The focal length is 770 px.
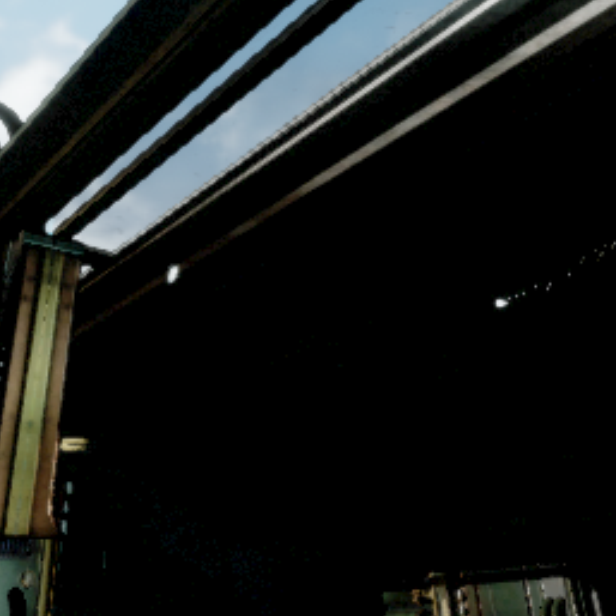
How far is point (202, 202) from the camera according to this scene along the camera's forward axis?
11.9ft

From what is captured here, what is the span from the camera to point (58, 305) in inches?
65.7

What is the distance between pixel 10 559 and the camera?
1.55 meters

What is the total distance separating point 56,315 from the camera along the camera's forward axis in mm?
1662

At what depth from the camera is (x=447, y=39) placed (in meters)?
2.64

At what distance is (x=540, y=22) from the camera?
2601mm

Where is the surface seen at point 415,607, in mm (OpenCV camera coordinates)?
(1439, 4035, 11074)

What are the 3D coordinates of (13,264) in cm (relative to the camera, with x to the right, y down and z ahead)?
(-65, -10, 166)

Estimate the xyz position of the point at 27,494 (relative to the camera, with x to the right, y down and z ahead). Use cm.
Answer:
(-58, 37, 158)

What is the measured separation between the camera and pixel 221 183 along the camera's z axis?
346 centimetres

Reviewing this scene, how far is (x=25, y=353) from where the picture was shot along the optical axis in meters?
1.61

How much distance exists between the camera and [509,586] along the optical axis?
9.83 metres
